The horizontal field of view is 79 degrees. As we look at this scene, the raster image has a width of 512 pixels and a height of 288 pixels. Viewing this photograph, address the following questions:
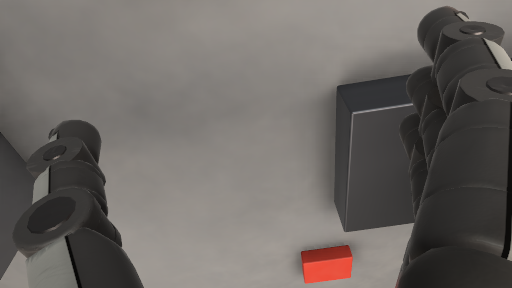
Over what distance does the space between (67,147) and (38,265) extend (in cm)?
5.1

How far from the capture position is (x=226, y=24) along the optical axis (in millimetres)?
210

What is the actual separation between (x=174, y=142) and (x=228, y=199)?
87mm

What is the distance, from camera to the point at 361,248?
1.287 feet

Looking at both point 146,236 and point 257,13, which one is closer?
point 257,13

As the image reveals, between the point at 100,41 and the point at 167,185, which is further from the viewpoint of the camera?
the point at 167,185

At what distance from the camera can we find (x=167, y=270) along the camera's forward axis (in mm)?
397

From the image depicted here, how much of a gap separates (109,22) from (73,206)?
0.520 ft

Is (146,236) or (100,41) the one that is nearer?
(100,41)

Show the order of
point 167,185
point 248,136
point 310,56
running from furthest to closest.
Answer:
point 167,185, point 248,136, point 310,56

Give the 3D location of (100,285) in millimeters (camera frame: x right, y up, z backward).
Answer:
(-34, -31, -69)

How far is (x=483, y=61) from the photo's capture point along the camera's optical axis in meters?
0.078

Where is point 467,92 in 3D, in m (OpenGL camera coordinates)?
(0.047, 0.011, -0.069)

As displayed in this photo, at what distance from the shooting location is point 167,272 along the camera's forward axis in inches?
15.74

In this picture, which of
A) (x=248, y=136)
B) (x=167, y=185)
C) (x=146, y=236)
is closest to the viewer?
(x=248, y=136)

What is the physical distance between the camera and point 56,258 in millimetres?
75

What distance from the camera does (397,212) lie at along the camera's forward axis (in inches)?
11.24

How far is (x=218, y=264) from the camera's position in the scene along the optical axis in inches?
15.56

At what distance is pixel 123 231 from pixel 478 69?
35.1 centimetres

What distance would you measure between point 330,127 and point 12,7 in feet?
0.787

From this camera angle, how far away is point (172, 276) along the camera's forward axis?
407 mm

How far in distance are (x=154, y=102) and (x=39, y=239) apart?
17.5 cm

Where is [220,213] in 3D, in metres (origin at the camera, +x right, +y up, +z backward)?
(-0.038, -0.074, -0.333)
